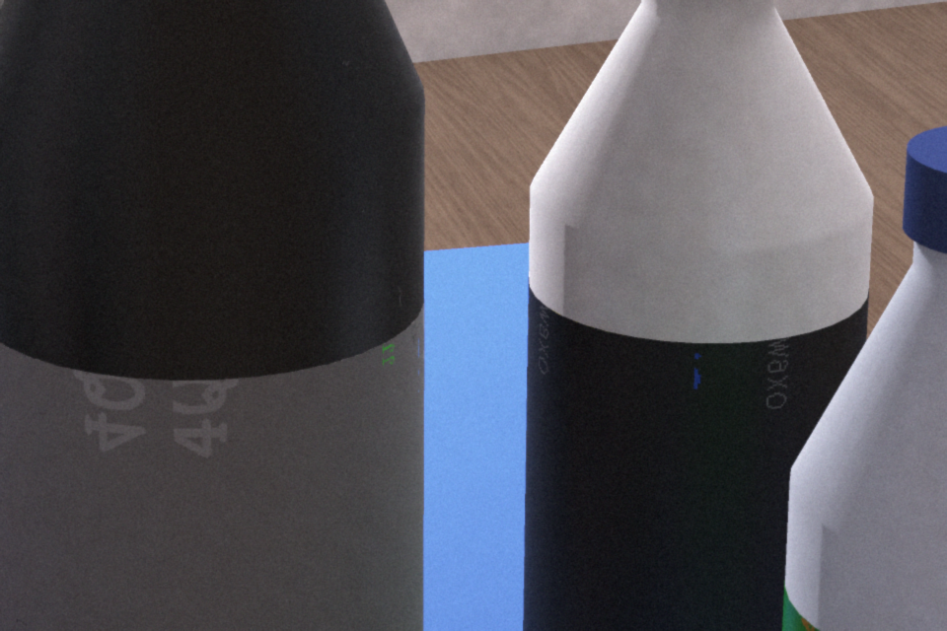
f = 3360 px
Between point x=401, y=47 and point x=599, y=57, what's the distance?
a: 175.0 centimetres
b: 335.3 centimetres
=> b: 335.3 centimetres
Which one is more in the foreground, point x=619, y=485 or point x=599, y=57?
a: point x=619, y=485
b: point x=599, y=57
=> a: point x=619, y=485
Depth-wise, point x=401, y=47 or point x=664, y=397: which comes first?
a: point x=664, y=397
b: point x=401, y=47
=> b: point x=401, y=47
How far into the scene is point x=649, y=89, counting from the camera?
a: 30.6 centimetres
b: 14.5 centimetres
c: 64.8 centimetres
=> c: 64.8 centimetres
I need to know: is point x=177, y=436 nearer the camera than point x=753, y=244 is?
a: No
b: Yes
=> b: Yes
How distant is point x=619, y=485 from point x=649, y=89?
a: 4.1 centimetres
b: 7.9 centimetres
=> b: 7.9 centimetres
Point x=664, y=397 and point x=753, y=244: distance?
a: 14.3 centimetres
b: 7.1 centimetres
c: 28.8 centimetres
d: 3.6 centimetres
=> d: 3.6 centimetres
